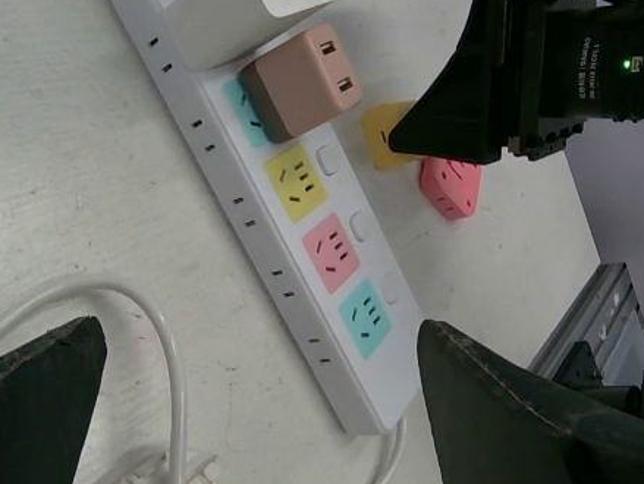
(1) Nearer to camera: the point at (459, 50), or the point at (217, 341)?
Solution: The point at (217, 341).
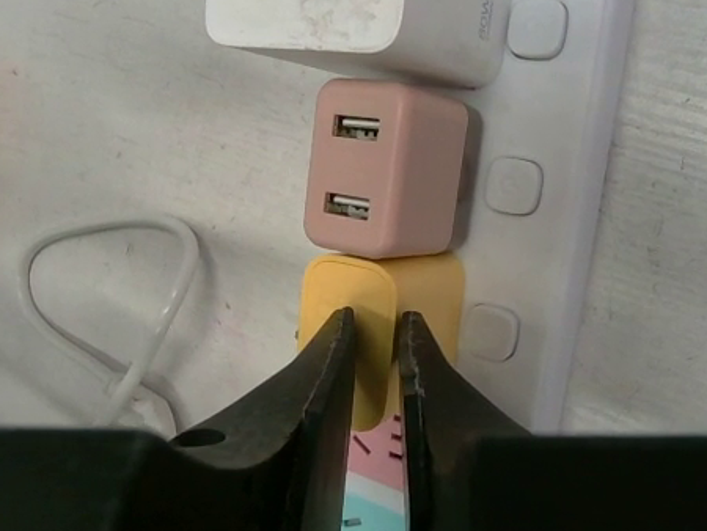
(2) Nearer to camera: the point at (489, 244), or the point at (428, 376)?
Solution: The point at (428, 376).
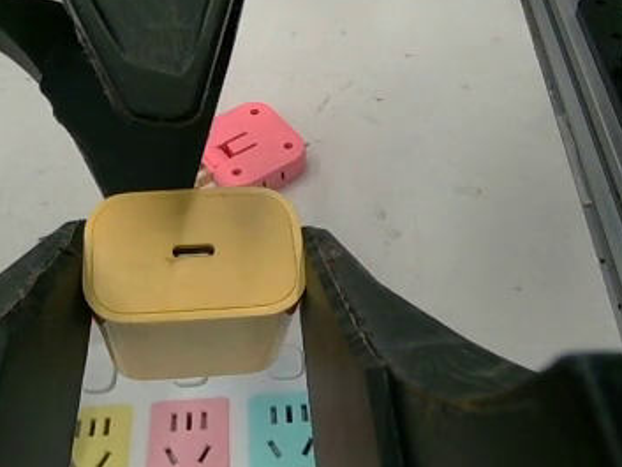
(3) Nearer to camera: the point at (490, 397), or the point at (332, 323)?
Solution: The point at (490, 397).
